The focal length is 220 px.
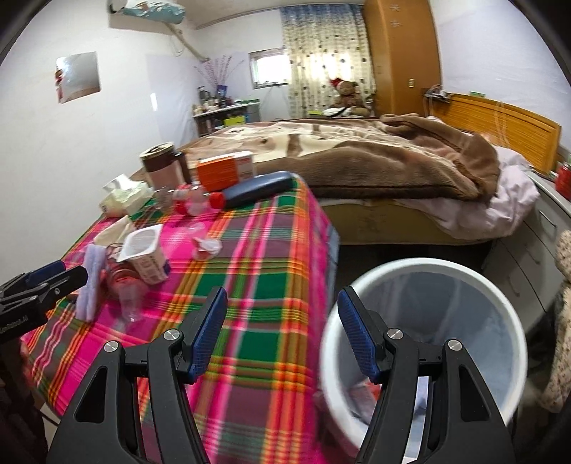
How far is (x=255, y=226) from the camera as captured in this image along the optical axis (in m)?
0.336

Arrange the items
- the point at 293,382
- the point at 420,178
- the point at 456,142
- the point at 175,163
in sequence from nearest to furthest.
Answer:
the point at 293,382
the point at 175,163
the point at 420,178
the point at 456,142

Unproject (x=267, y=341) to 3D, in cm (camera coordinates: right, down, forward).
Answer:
(-1.2, 9.4, 18.1)

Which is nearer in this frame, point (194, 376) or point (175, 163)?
point (194, 376)

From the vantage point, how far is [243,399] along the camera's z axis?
0.138 m

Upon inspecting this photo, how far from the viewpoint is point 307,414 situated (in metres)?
0.127

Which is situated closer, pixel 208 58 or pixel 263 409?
pixel 263 409

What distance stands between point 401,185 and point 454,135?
0.609 m

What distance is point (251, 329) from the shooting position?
0.638 ft

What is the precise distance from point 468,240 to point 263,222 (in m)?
0.637

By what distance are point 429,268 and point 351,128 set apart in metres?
1.413

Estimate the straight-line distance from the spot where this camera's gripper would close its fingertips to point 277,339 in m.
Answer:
0.078

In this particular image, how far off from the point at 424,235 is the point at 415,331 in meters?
0.451

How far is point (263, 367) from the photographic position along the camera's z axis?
160mm

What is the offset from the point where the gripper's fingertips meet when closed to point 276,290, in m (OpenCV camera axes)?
(-0.005, 0.021, 0.101)

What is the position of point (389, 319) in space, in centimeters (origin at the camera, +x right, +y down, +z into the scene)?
(15.2, 11.5, 26.4)

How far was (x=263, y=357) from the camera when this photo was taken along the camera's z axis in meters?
0.169

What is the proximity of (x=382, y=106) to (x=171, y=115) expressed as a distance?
7.259 ft

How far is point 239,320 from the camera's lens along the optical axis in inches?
8.08

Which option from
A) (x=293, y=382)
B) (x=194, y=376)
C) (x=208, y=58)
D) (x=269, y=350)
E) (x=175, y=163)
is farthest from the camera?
(x=208, y=58)

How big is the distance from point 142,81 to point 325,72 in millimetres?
1988

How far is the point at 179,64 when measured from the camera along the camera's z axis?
5.632 feet

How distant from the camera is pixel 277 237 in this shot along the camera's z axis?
12.06 inches

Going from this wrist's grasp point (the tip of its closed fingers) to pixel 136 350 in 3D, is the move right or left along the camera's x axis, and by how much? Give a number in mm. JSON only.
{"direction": "left", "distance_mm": 56}

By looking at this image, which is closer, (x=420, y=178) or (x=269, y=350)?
(x=269, y=350)

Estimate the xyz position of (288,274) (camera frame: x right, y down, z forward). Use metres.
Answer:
(0.009, 0.043, 0.247)

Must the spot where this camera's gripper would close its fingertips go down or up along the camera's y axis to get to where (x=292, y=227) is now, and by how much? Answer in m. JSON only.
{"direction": "up", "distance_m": 0.050}
